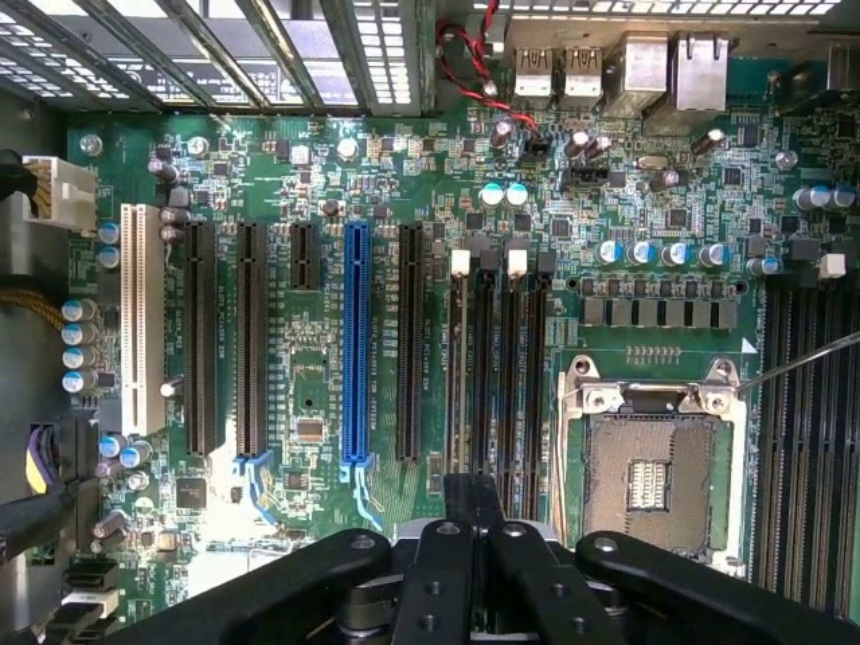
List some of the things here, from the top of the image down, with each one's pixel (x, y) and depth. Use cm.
1. silver capacitor: [503, 129], 19.3 cm
2. silver capacitor: [578, 141], 19.3 cm
3. silver capacitor: [159, 168], 19.5 cm
4. silver capacitor: [668, 179], 19.4 cm
5. white power connector: [73, 190], 18.8 cm
6. blue PCIe slot: [358, 234], 20.0 cm
7. black PCIe slot: [251, 239], 19.8 cm
8. black RAM slot: [305, 250], 20.1 cm
9. silver capacitor: [715, 254], 19.9 cm
10. silver capacitor: [675, 254], 19.9 cm
11. black PCIe slot: [485, 280], 19.7 cm
12. black PCIe slot: [411, 284], 20.2 cm
13. green motherboard: [379, 284], 20.8 cm
14. black PCIe slot: [511, 294], 20.3 cm
15. black PCIe slot: [200, 301], 20.1 cm
16. white PCI slot: [141, 304], 19.4 cm
17. black PCIe slot: [536, 316], 20.5 cm
18. black PCIe slot: [456, 407], 20.8 cm
19. black RAM slot: [809, 465], 20.9 cm
20. silver capacitor: [114, 520], 20.7 cm

